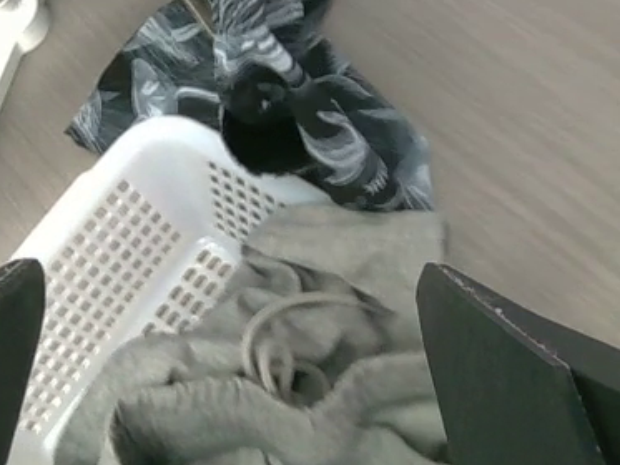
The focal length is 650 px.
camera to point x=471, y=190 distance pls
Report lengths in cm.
Around 46.2 centimetres.
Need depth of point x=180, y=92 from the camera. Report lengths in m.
Close to 0.496 metres.
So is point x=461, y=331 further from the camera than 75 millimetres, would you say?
Yes
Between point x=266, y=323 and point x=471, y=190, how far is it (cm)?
Around 19.6 centimetres.
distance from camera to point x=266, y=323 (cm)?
33.9 centimetres from the camera.
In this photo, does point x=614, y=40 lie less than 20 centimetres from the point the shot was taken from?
No
